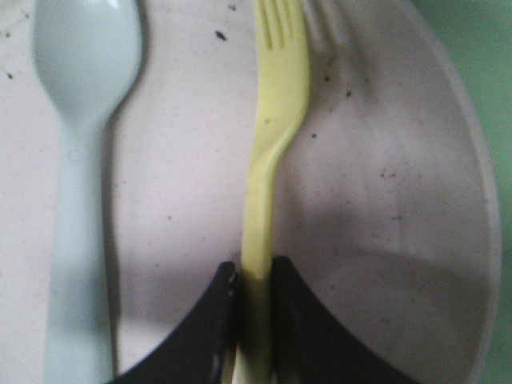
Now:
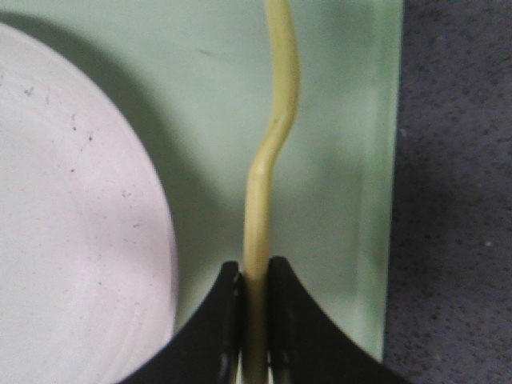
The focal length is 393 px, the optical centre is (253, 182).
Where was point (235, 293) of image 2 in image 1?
on the gripper
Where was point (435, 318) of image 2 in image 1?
out of view
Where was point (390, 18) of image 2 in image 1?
out of view
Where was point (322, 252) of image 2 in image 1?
out of view
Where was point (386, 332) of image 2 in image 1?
out of view
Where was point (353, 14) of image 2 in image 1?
out of view
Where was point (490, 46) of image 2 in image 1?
out of view
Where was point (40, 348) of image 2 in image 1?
hidden
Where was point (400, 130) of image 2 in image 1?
out of view
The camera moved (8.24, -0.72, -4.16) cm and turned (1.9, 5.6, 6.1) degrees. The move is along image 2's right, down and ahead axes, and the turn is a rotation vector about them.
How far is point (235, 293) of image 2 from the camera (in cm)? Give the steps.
Same point in image 1: it moves with the camera, so can't triangulate
Estimated depth ≈ 9.2 cm
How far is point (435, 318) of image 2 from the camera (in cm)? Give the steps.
Same point in image 1: out of view, so can't triangulate
Estimated depth ≈ 18.0 cm
